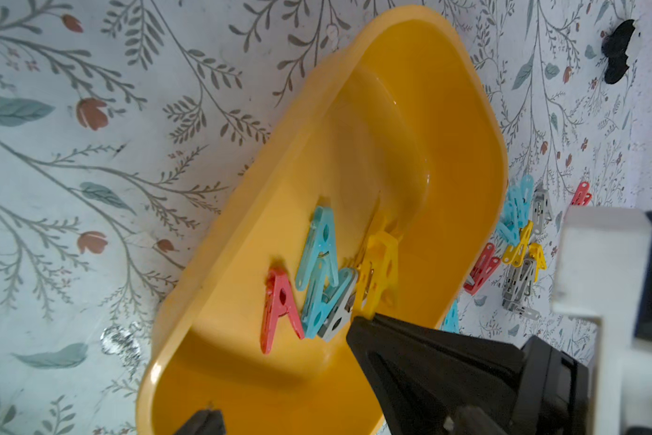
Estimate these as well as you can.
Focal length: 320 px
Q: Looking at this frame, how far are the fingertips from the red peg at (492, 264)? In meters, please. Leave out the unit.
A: 0.325
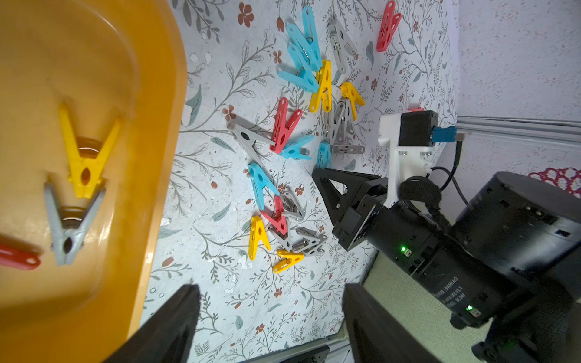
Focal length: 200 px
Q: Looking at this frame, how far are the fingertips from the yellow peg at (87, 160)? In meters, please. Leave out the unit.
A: 0.145
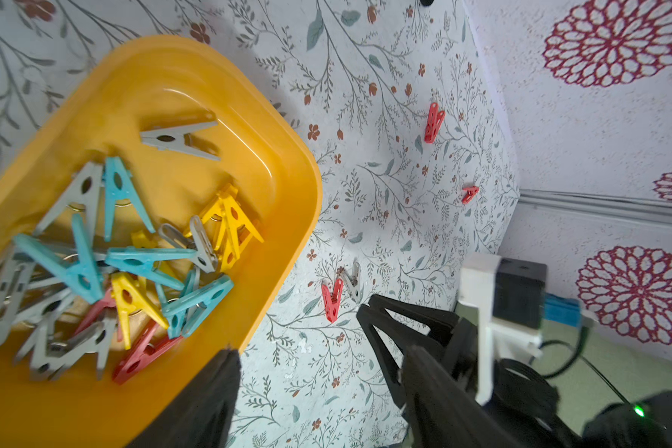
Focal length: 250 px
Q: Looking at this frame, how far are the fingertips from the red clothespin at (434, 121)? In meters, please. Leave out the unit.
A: 0.406
